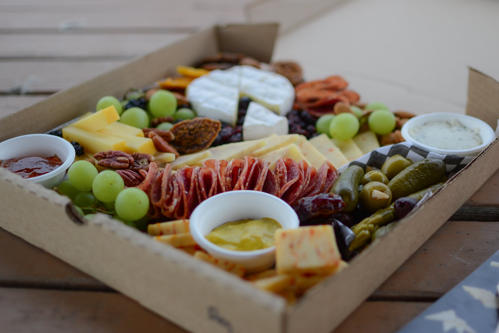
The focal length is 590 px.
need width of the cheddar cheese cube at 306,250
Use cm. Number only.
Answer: 3.1
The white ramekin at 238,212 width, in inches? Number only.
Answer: 2.4
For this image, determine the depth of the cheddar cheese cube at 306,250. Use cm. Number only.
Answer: 28.9
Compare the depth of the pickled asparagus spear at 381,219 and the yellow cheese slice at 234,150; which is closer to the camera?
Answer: pickled asparagus spear
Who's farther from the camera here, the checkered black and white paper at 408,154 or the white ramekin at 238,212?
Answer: checkered black and white paper
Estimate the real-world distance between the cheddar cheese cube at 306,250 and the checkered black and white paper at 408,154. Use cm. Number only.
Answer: 15.0
